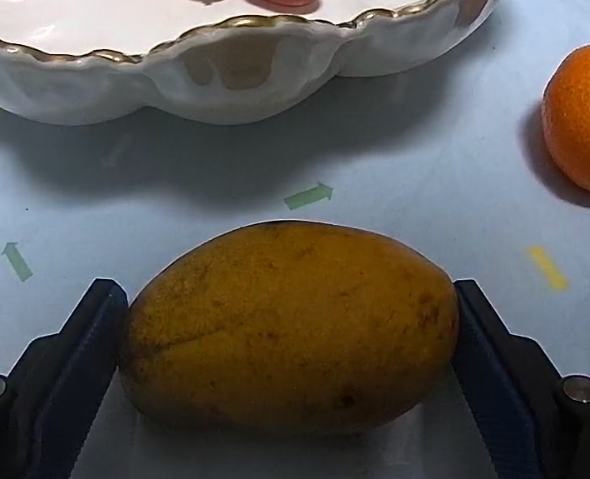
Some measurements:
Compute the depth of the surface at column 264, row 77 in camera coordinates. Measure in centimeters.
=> Maybe 10.3 centimeters.
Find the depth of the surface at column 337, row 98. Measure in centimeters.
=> Somewhere near 16.6 centimeters.
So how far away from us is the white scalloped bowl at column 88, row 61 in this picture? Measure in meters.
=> Somewhere near 0.095 meters.
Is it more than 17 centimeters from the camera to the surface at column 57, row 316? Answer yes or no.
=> no
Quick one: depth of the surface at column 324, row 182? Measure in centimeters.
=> Looks like 15.0 centimeters.
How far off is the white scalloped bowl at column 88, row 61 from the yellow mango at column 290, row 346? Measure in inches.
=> roughly 2.7 inches
